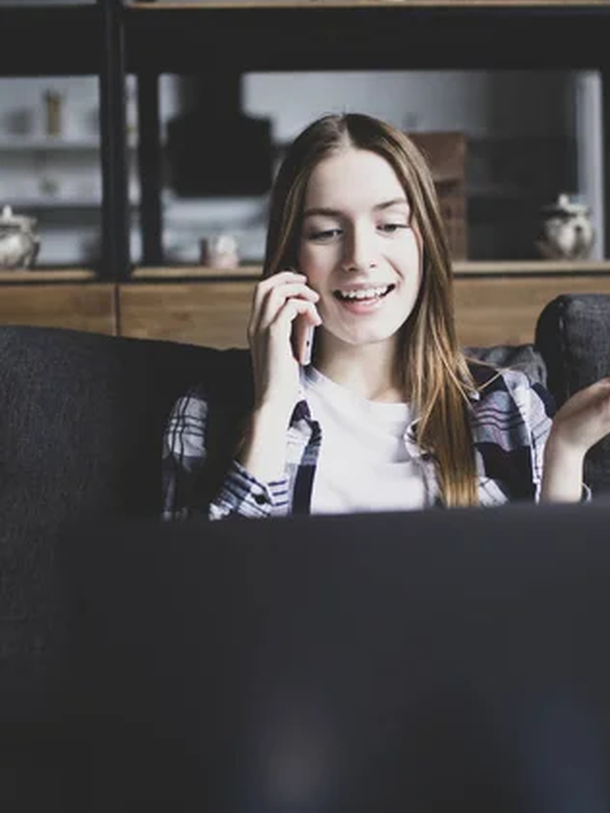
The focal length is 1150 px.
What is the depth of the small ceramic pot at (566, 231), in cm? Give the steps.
Endpoints: (566, 193), (566, 261)
True size ≈ 15.5 cm
Size in the image = 261 − 193 = 68 px
Depth = focal length × true size / size in the image = 1150 × 15.5 / 68 = 262.1 cm
